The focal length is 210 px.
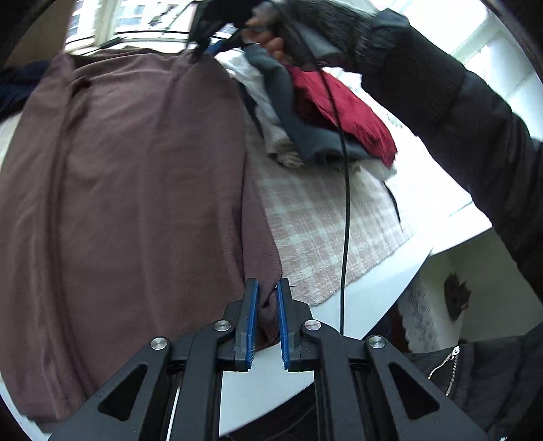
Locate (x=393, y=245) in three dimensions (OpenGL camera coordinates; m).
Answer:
(0.220, -0.031, -0.324)

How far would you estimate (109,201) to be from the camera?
0.129 meters

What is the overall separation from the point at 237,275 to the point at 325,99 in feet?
0.760

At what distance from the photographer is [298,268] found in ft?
0.678

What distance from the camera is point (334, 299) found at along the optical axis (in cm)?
21.2

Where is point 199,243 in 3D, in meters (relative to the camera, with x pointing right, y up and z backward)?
(-0.052, -0.011, -0.151)

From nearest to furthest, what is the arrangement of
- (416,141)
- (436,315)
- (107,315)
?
(107,315) → (436,315) → (416,141)

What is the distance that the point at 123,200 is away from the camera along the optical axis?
0.443 feet

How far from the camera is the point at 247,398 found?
12.7 centimetres

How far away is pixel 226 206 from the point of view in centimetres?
16.4

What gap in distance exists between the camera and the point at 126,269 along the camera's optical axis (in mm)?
119

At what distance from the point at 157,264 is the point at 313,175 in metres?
0.236

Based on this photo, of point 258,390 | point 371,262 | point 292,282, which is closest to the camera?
point 258,390

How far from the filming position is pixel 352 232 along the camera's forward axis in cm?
27.5

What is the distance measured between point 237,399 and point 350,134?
32.4cm

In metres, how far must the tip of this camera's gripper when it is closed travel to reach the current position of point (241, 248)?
0.039

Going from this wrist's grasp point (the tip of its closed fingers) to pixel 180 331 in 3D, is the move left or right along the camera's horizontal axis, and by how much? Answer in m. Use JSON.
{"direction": "left", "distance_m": 0.059}

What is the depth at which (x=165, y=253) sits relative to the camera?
136 mm

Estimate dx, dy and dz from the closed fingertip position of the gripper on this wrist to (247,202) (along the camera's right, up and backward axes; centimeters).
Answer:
(-1.8, 5.6, -4.2)

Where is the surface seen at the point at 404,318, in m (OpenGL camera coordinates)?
(0.573, -0.379, -0.688)

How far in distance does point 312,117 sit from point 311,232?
0.138 m

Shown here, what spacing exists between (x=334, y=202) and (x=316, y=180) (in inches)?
1.58

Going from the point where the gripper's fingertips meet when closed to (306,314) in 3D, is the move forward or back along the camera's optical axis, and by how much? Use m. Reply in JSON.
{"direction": "back", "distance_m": 0.046}

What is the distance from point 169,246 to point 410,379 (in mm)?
157

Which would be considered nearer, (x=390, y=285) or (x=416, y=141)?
(x=390, y=285)

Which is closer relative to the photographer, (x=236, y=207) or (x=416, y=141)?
(x=236, y=207)
